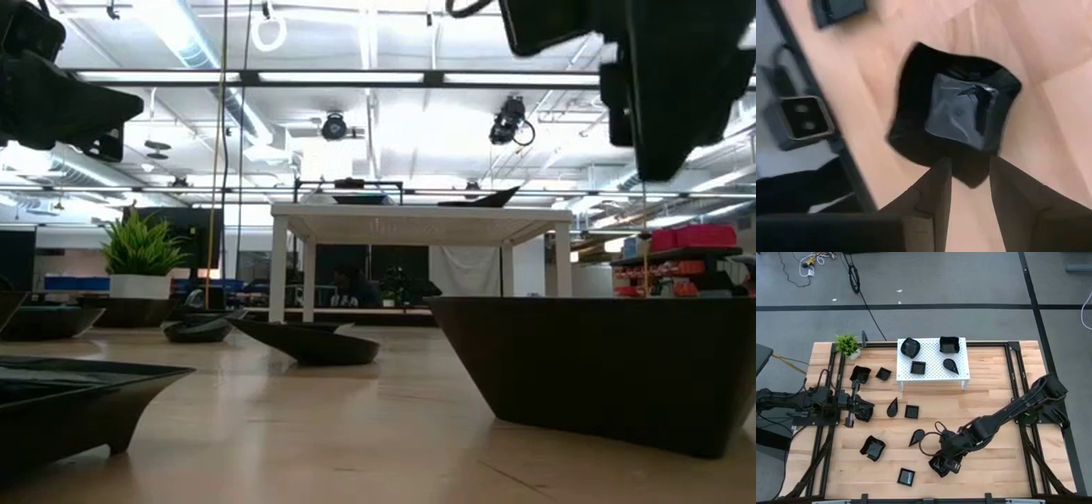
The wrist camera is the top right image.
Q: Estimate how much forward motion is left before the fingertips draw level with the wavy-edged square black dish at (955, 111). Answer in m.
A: 0.056
